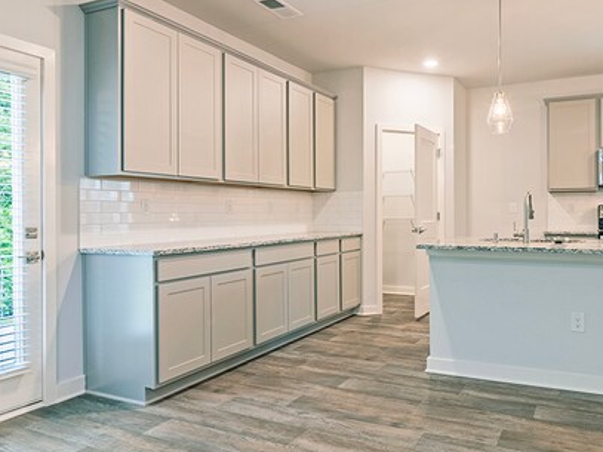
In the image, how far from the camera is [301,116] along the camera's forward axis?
5.10 m

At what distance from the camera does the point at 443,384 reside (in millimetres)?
3269

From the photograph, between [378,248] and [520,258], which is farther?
[378,248]

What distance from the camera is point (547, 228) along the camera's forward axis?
5785mm

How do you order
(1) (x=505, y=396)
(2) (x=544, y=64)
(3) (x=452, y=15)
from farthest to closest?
(2) (x=544, y=64), (3) (x=452, y=15), (1) (x=505, y=396)

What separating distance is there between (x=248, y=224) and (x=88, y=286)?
1.74 m

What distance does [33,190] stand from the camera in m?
3.10

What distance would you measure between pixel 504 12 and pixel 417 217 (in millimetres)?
2153

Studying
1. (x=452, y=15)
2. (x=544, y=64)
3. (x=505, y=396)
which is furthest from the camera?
(x=544, y=64)

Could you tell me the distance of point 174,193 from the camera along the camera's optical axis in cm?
402

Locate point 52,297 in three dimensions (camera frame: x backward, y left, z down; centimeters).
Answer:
(-320, 147, 42)

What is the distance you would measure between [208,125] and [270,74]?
40.4 inches

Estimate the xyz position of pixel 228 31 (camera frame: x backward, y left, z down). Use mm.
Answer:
(-4590, 638, -1749)

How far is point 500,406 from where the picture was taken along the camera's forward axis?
286cm

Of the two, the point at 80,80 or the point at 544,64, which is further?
the point at 544,64

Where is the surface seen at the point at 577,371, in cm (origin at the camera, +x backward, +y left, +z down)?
(-306, -177, 94)

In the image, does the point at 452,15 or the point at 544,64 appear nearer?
the point at 452,15

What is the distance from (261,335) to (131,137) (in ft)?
5.73

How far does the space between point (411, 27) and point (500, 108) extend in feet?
4.43

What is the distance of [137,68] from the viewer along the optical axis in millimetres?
3311

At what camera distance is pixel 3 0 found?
9.75 ft

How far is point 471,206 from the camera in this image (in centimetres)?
637

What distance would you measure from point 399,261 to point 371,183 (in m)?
1.94
